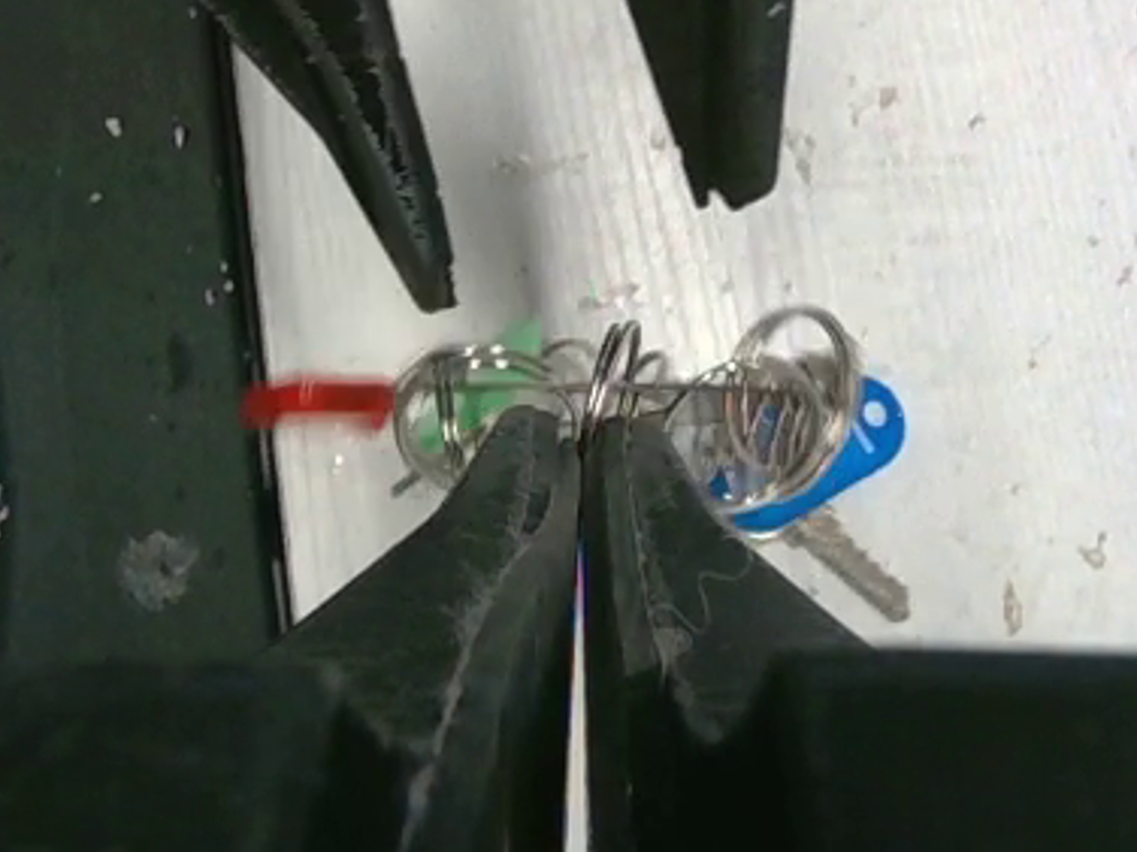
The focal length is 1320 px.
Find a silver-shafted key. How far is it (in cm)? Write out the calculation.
Location: (814, 533)
Edge pixels: (802, 520), (909, 605)
Span in the image = √((909 − 802)² + (605 − 520)²) = 137 px
Actual span ≈ 3.0 cm
Distance from the camera = focal length × actual span / span in the image = 1320 × 3.0 / 137 = 28.9 cm
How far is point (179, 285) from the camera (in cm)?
29.2
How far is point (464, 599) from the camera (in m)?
0.089
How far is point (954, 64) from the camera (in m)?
0.319
